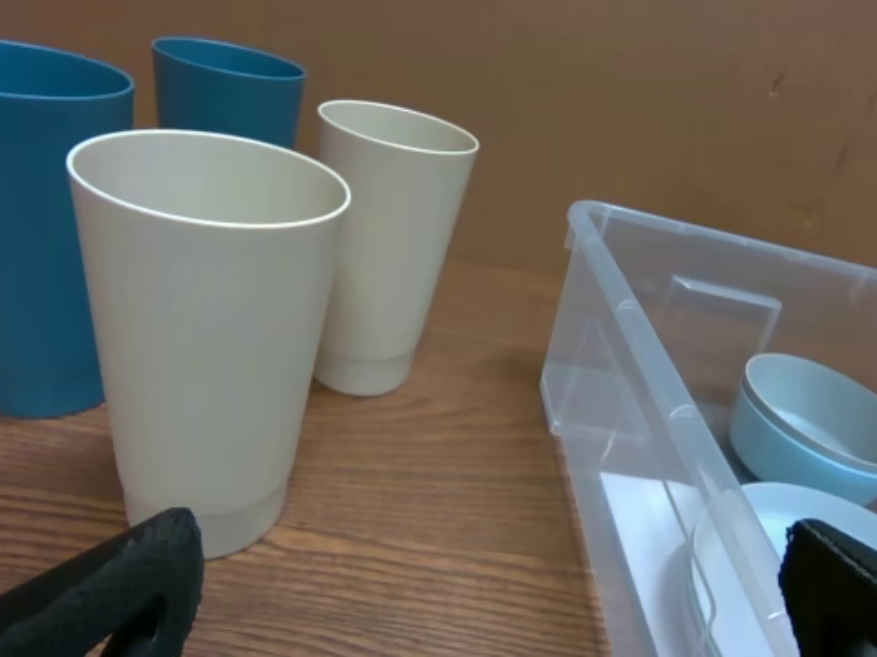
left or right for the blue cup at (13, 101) Left, I think.
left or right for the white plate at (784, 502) Right, I think.
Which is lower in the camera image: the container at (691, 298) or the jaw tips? In the camera image, the jaw tips appear lower than the container at (691, 298).
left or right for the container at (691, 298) Right, I think.
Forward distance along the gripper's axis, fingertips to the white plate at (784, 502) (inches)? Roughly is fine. About 8 inches along the axis.
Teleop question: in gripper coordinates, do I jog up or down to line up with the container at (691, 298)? The gripper should go down.
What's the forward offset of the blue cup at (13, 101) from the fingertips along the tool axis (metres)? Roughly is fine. 0.17 metres in the pointing direction.
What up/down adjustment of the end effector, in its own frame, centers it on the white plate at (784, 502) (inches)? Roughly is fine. The gripper should go 7 inches down.
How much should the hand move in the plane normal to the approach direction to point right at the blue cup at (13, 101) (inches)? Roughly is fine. You'd move 7 inches left and 2 inches up.
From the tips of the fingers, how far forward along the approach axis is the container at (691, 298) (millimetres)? Approximately 333 millimetres.
